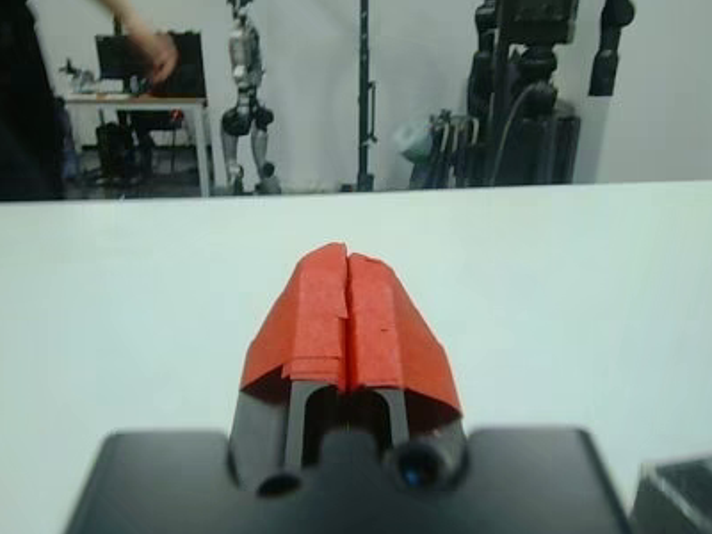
Tell me the distance from the viewpoint to the spot at (488, 20). Tell me briefly.
Answer: Around 155 centimeters.
How far is the spot at (52, 527) from me, looking through this camera? Tell me briefly.
Answer: Roughly 17 centimeters from the viewpoint.
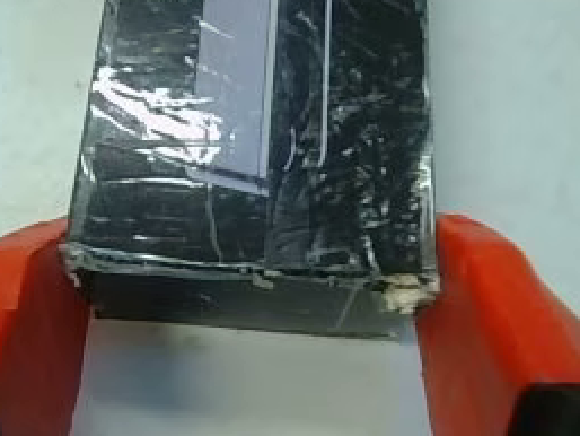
Tell me the distance from the viewpoint to the spot at (359, 251). Tell me briefly.
Answer: Around 10 centimeters.
How far is the spot at (459, 326) from me, looking through this camera? Tell me briefly.
Answer: Roughly 10 centimeters from the viewpoint.
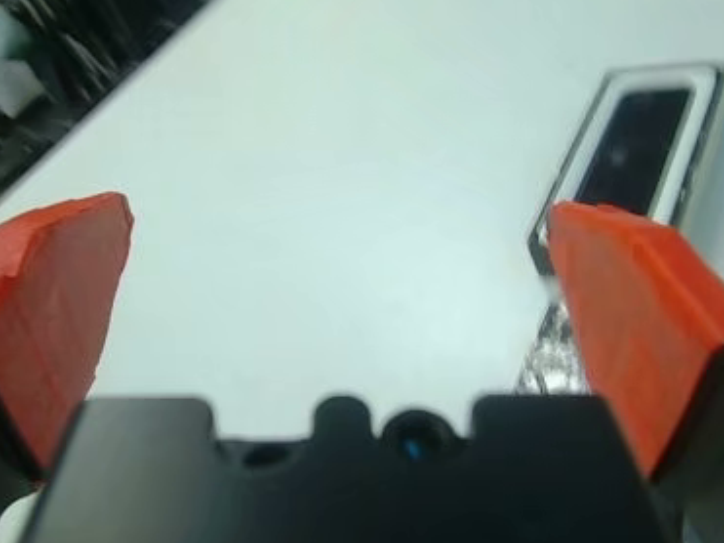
Tell me the distance from the viewpoint to the spot at (299, 61). Tell me briefly.
Answer: Around 49 centimeters.
How far is the spot at (297, 241) from me, looking through this camera? Tell me briefly.
Answer: Roughly 33 centimeters from the viewpoint.
